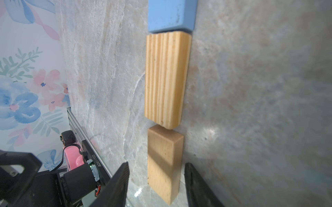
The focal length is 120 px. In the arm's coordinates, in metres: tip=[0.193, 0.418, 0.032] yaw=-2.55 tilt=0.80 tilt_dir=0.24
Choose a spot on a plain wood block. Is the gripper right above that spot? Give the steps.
Plain wood block: pixel (164, 165)
Spot straight below the gripper: (163, 167)
Error right in the image: about 0.002 m
Error up in the image: about 0.002 m
Image right, in the arm's axes = (cos(yaw), sin(yaw)) = (cos(-2.55), sin(-2.55)) = (-0.830, -0.558)
Image up, in the arm's axes = (-sin(yaw), cos(yaw)) = (0.558, -0.830)
Move = error right * image right + error up * image up = 0.002 * (-0.830, -0.558) + 0.002 * (0.558, -0.830) = (-0.001, -0.003) m
Goal = tip + move = (0.193, 0.418) + (-0.001, -0.003) = (0.192, 0.415) m
Length of the move = sqrt((-0.001)^2 + (-0.003)^2) = 0.003 m
Lined up (within 0.02 m)? 0.003 < 0.02, so yes
